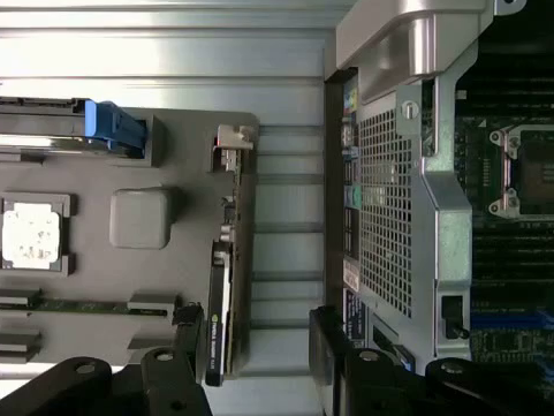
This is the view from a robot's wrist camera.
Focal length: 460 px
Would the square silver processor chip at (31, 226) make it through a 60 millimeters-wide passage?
Yes

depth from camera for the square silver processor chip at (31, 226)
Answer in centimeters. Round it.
35 centimeters

